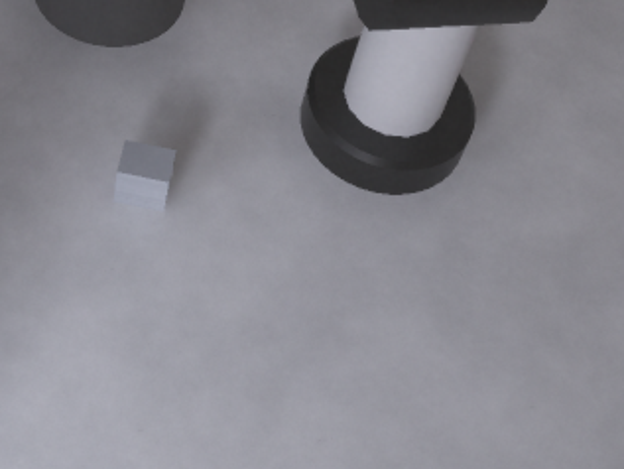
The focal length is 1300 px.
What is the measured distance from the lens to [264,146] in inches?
33.10

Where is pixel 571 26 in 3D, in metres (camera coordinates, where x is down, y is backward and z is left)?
(-0.154, -0.954, -0.192)

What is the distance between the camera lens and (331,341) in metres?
0.772

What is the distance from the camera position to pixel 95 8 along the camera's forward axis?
32.70 inches

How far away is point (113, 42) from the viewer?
858 millimetres

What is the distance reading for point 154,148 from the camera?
30.87 inches

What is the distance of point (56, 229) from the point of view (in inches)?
30.63

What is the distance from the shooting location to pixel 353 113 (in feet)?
2.704

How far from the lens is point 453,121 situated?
0.836m

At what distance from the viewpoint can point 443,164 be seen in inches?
32.44
